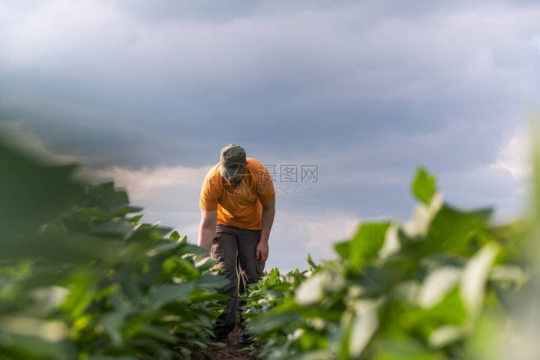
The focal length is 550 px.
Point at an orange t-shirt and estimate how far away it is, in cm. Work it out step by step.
Location: (238, 195)
Edges: (199, 204), (273, 189)
Span in pixels = √((273 - 199)² + (204 - 189)²) = 76 px
Physical span ≈ 57.1 cm
Depth = focal length · physical span / span in pixels = 550 · 57.1 / 76 = 413.2 cm
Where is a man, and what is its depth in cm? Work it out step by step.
Location: (236, 226)
Edges: (226, 341), (240, 147)
Span in pixels = √((240 - 226)² + (341 - 147)²) = 195 px
Physical span ≈ 147.3 cm
Depth = focal length · physical span / span in pixels = 550 · 147.3 / 195 = 415.5 cm
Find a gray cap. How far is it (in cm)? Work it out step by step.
Location: (232, 161)
Edges: (228, 177), (235, 145)
Span in pixels = √((235 - 228)² + (177 - 145)²) = 33 px
Physical span ≈ 23.4 cm
Depth = focal length · physical span / span in pixels = 550 · 23.4 / 33 = 390.0 cm
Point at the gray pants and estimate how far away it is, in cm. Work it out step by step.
Location: (233, 268)
Edges: (226, 334), (238, 227)
Span in pixels = √((238 - 226)² + (334 - 227)²) = 108 px
Physical span ≈ 82.1 cm
Depth = focal length · physical span / span in pixels = 550 · 82.1 / 108 = 418.1 cm
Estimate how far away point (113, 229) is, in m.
1.95
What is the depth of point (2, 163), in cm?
141.0
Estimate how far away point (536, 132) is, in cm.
143.0
